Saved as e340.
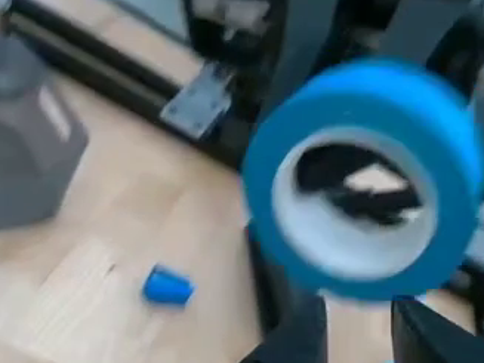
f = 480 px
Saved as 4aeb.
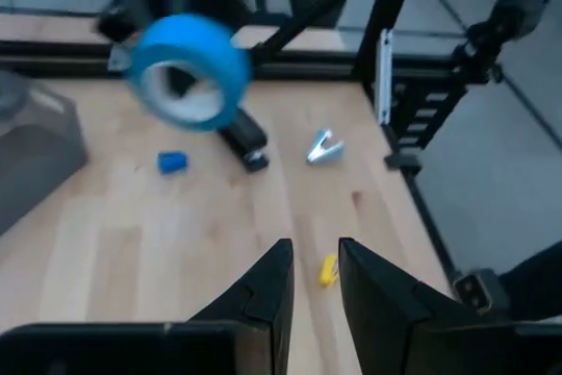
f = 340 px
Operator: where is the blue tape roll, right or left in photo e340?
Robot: Right.
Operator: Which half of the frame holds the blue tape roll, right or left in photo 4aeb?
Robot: Left.
